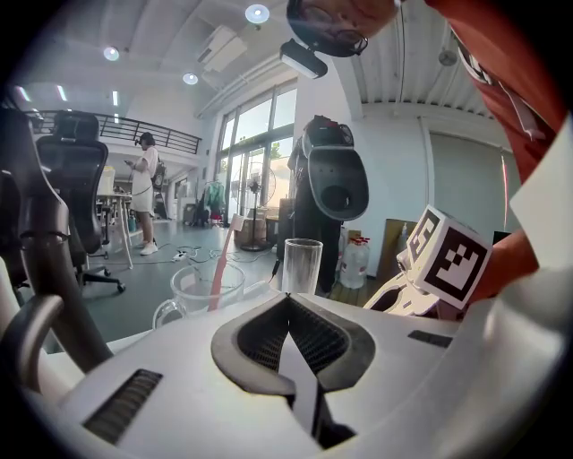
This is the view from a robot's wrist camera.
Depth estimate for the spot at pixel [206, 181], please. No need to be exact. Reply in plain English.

It's roughly 15 ft from the lens.

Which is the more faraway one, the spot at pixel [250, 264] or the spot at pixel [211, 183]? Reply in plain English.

the spot at pixel [211, 183]

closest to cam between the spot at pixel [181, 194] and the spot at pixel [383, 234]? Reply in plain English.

The spot at pixel [383, 234] is nearer.

